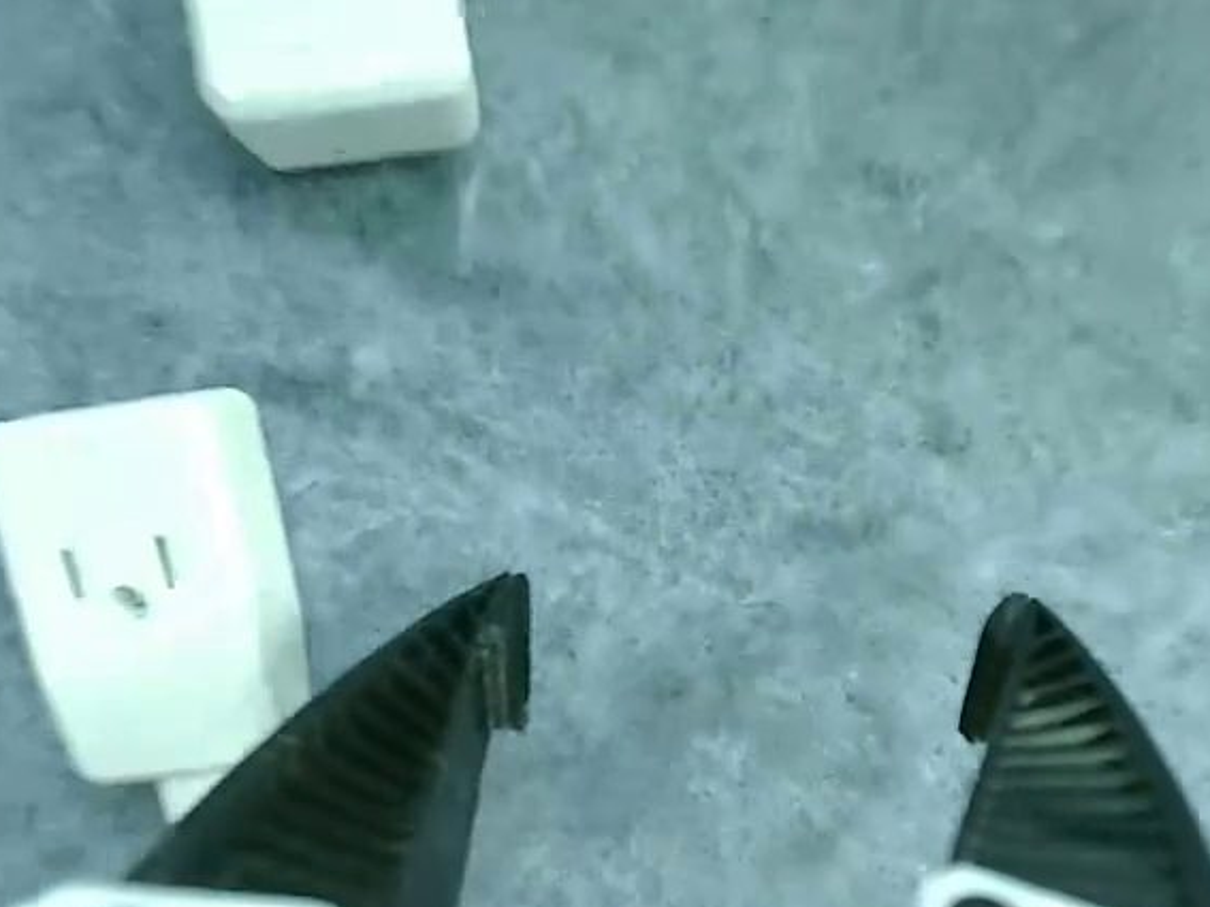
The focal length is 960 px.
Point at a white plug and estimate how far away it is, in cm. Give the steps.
Location: (325, 22)
Endpoints: (193, 49), (461, 9)
Span in pixels = √((461 − 193)² + (49 − 9)²) = 271 px
True span ≈ 2.9 cm
Distance = focal length × true span ÷ span in pixels = 960 × 2.9 ÷ 271 = 10.3 cm
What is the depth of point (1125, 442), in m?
0.136
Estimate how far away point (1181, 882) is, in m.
0.080
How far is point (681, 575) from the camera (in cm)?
13.7
